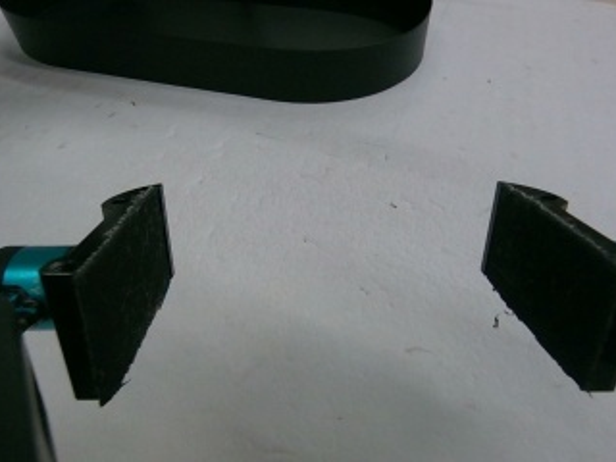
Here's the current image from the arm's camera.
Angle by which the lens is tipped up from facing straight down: 43°
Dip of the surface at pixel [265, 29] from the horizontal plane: 1°
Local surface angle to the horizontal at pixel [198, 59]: 89°
